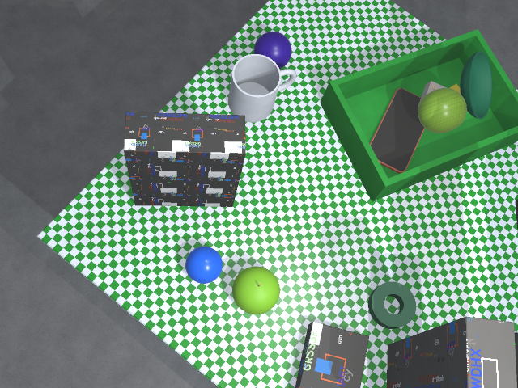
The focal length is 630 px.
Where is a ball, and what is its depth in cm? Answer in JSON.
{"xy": [204, 264], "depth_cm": 92.4}
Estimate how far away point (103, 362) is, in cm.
153.4
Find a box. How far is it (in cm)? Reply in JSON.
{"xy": [184, 158], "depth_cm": 82.3}
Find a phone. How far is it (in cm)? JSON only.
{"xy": [398, 132], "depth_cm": 109.0}
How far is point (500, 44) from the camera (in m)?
2.004
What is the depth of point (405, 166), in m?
1.069
